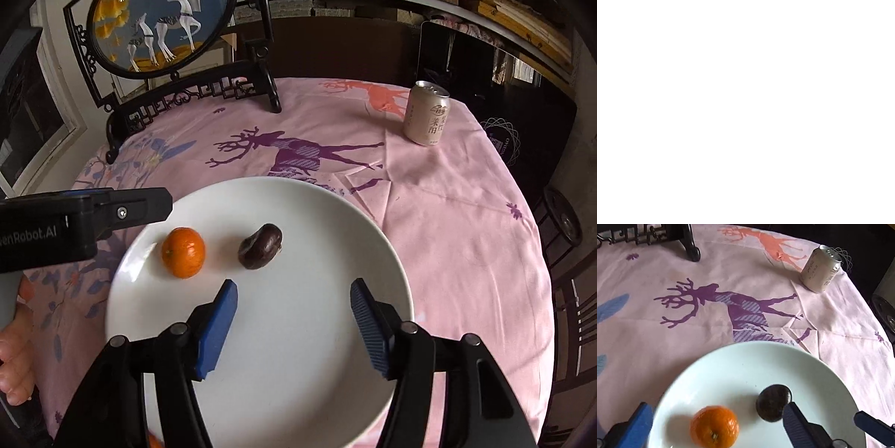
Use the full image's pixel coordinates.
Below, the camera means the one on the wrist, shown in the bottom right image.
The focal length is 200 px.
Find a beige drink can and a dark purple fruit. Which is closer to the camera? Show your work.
Beige drink can: at (821, 268), depth ≈ 32.1 cm
Dark purple fruit: at (773, 403), depth ≈ 20.0 cm
Compare the depths: 20.0 < 32.1
Answer: dark purple fruit
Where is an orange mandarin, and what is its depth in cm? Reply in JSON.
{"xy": [714, 428], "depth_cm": 16.7}
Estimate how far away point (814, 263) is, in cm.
32.6
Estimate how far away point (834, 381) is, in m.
0.224
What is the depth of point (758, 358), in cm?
23.0
